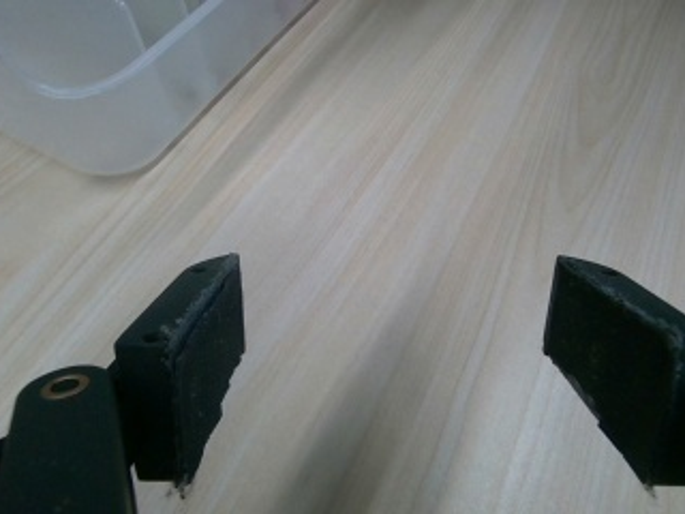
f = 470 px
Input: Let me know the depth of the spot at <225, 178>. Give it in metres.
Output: It's about 0.193 m away.
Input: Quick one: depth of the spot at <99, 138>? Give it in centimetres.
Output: Depth: 15.9 cm.
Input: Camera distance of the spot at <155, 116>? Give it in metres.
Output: 0.171 m.
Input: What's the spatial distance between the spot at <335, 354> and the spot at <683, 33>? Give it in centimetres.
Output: I get 29.1 cm.
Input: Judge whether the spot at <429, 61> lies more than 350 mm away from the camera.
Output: No.
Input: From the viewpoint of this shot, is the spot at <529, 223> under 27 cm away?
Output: Yes.
